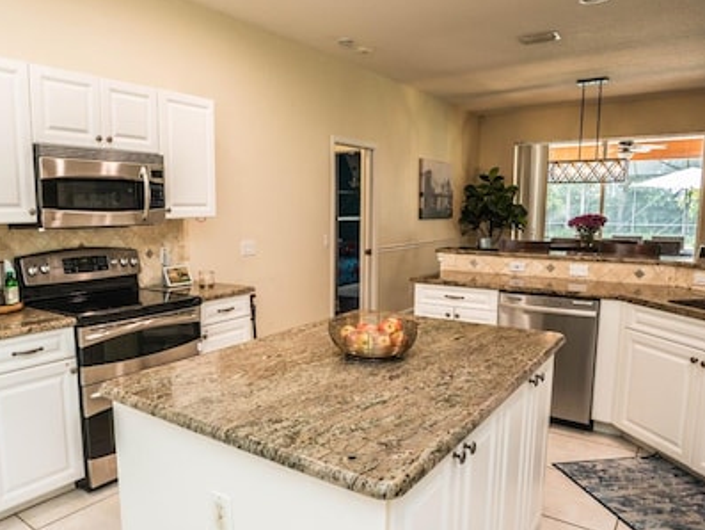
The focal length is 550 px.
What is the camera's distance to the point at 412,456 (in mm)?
1160

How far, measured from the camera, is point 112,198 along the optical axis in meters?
2.84

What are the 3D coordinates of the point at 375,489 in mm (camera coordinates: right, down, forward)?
(40, 423, 1025)

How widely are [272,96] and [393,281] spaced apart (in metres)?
2.71

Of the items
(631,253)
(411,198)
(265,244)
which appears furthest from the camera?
(411,198)

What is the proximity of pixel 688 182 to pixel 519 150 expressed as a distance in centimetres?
221

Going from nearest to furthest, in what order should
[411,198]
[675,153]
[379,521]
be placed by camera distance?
[379,521]
[411,198]
[675,153]

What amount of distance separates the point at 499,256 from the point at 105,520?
329 cm

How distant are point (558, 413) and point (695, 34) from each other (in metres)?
3.30

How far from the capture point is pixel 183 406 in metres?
1.39

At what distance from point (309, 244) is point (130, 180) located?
86.3 inches

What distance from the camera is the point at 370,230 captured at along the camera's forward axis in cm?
595

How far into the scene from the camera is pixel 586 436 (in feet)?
11.9

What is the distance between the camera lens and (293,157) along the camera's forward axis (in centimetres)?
469

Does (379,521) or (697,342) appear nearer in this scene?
(379,521)

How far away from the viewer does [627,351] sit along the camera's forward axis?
3.42 m

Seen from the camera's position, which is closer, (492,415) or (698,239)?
(492,415)

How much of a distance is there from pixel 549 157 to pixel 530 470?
24.0 ft

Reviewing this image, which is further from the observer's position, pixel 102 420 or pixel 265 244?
pixel 265 244

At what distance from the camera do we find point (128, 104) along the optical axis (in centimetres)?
300

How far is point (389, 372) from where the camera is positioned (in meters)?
1.80

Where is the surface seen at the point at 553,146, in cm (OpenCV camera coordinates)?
(289, -171, 854)

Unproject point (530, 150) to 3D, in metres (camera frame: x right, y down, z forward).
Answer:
(2.54, -1.65, 8.43)
